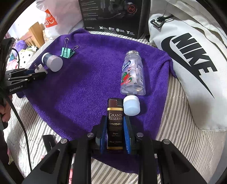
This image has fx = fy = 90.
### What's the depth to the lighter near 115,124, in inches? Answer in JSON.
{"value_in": 4.4}

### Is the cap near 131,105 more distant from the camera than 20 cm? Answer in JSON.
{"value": false}

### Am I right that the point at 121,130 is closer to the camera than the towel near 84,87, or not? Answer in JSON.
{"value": true}

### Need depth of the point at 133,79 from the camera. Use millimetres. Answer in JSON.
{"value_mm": 112}

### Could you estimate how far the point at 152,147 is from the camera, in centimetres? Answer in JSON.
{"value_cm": 5.9}

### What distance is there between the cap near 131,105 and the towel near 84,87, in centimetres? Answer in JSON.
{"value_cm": 8.7}

